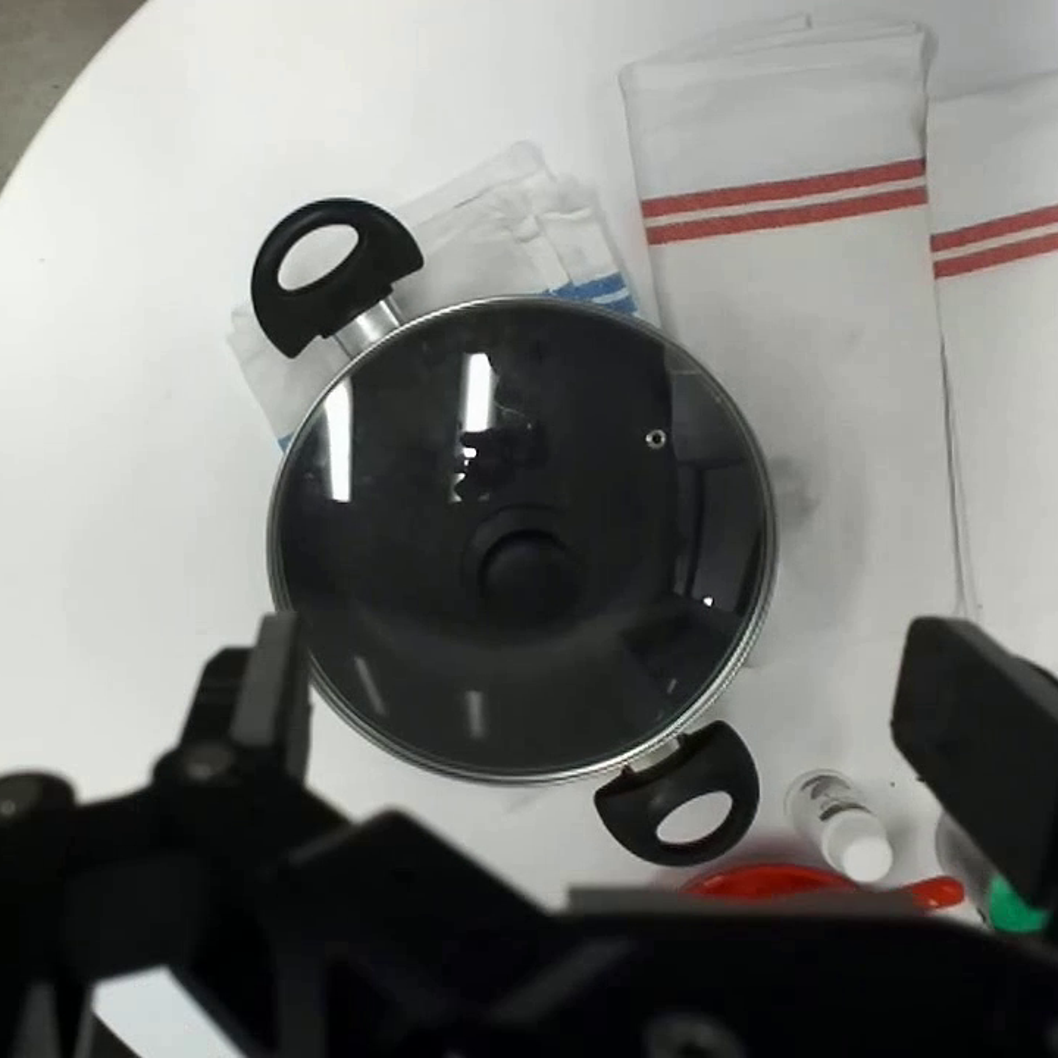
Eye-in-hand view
**Question:** need width of the lid seen at (513, 678)
Measure in centimeters.
**Answer:** 25.2 cm

**Question:** Give me the direct distance from the lid seen at (513, 678) to the pot handle seen at (365, 257). Measure in centimeters.
**Answer:** 22.5 cm

